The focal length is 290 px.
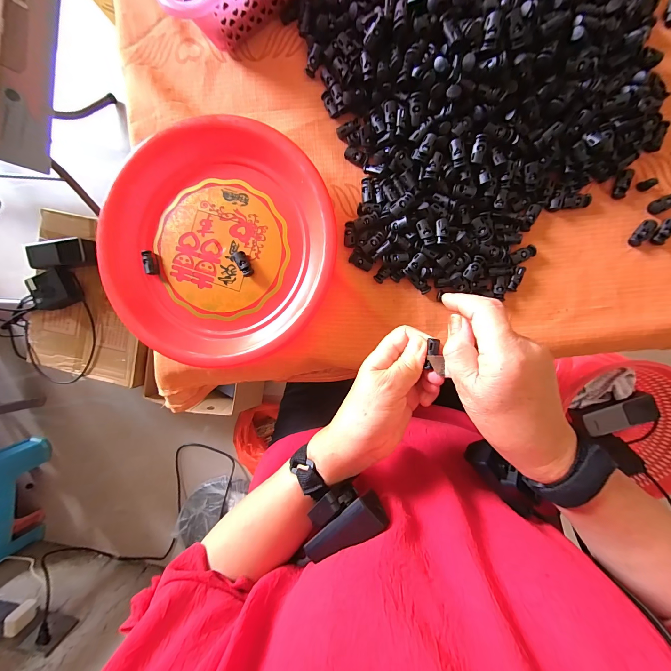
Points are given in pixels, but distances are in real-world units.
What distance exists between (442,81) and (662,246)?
288mm

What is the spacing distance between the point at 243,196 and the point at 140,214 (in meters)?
0.12

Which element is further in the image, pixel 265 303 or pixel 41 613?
pixel 41 613

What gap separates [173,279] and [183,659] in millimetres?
327

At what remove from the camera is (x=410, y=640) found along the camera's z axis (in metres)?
0.16

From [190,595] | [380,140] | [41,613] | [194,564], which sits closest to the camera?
[190,595]

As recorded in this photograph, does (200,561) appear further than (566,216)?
No

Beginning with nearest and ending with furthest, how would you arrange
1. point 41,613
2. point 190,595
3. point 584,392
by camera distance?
1. point 190,595
2. point 584,392
3. point 41,613

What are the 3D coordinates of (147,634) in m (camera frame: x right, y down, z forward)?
(-0.131, 0.209, 0.205)

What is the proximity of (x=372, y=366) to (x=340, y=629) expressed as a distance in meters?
0.17

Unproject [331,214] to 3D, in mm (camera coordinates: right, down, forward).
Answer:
(-4, -123, 299)

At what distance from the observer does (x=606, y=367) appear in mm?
581

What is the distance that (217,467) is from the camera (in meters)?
0.89

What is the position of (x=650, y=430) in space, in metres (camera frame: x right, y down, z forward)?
(0.649, 0.196, 0.605)

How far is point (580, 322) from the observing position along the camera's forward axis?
323mm

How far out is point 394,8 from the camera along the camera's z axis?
0.28 metres

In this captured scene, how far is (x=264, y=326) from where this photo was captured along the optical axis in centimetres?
32.5

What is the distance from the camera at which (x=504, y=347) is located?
0.21 meters

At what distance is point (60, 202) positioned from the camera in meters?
1.03

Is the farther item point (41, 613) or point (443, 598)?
point (41, 613)

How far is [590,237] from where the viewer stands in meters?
0.32

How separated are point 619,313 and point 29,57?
2.916 ft

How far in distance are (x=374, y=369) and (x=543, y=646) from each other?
0.629 ft
